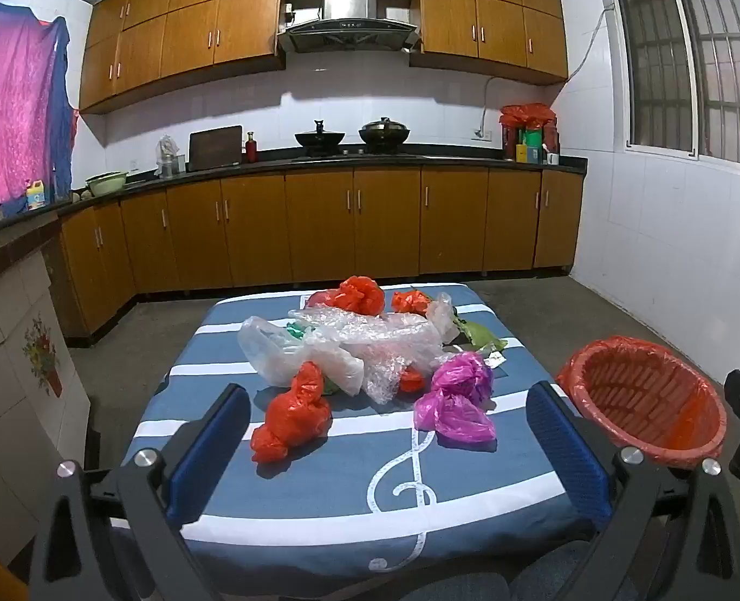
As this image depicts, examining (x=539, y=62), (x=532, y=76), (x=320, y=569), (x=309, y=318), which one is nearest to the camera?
(x=320, y=569)

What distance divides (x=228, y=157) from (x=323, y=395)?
2.183 metres

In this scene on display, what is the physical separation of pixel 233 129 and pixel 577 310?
250.8cm

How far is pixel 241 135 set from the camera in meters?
1.995

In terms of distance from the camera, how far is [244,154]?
2.071m

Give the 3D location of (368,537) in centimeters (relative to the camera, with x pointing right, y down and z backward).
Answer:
(-0.4, 19.8, -22.8)

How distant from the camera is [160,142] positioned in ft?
5.822

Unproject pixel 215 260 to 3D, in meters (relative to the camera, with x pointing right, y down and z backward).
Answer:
(-0.928, -0.232, -1.834)

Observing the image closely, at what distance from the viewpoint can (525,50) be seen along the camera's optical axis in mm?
1602

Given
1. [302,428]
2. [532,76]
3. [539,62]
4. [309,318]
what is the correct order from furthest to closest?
[532,76] > [539,62] > [309,318] > [302,428]

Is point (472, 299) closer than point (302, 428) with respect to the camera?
No

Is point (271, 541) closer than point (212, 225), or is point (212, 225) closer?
point (271, 541)

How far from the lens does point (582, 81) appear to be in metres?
1.566

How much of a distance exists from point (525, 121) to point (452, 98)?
56.2cm

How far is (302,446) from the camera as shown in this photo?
32.7 centimetres

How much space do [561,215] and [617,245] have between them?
0.455 meters

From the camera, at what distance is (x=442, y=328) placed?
0.462m

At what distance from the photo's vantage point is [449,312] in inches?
18.02

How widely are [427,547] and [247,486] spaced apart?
177 millimetres

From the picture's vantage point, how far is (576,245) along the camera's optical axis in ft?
6.582

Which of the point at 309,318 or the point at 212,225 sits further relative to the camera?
the point at 212,225

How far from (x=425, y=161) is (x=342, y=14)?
122.7 centimetres

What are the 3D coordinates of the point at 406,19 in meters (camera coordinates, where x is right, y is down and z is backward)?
(0.227, -2.057, -1.780)
